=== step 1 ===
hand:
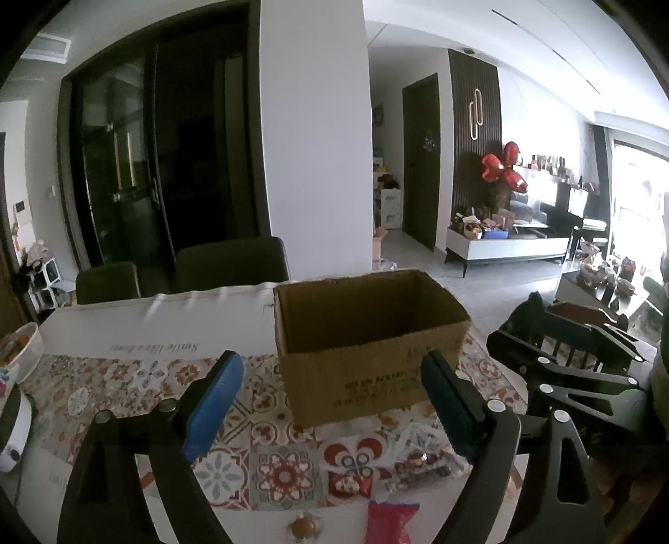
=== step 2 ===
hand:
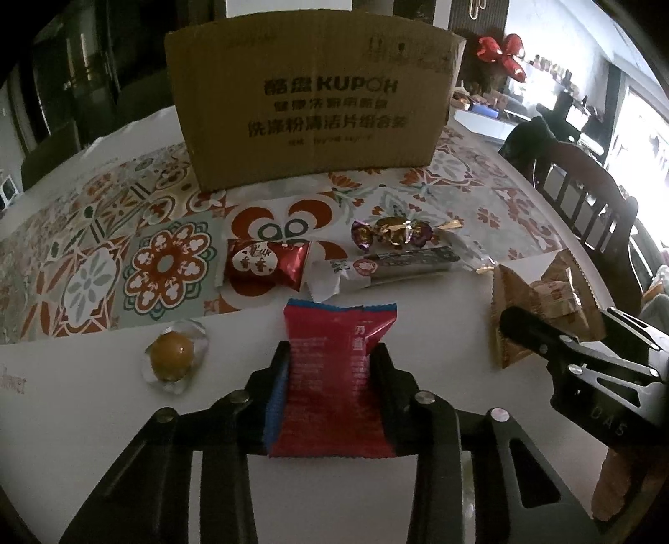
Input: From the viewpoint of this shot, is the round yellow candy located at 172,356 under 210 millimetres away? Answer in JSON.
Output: {"result": true}
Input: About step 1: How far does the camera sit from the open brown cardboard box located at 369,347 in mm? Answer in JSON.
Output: {"result_mm": 253}
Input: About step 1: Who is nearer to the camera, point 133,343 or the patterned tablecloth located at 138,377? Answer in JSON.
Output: {"result": "patterned tablecloth located at 138,377"}
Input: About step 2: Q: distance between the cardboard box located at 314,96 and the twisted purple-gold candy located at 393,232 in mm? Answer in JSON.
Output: {"result_mm": 117}
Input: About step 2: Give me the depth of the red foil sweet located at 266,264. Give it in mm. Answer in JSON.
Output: {"result_mm": 136}
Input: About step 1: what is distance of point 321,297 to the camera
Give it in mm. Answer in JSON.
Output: {"result_mm": 379}
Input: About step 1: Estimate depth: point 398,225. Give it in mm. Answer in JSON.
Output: {"result_mm": 3576}
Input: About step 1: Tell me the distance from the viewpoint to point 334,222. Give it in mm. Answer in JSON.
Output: {"result_mm": 1431}
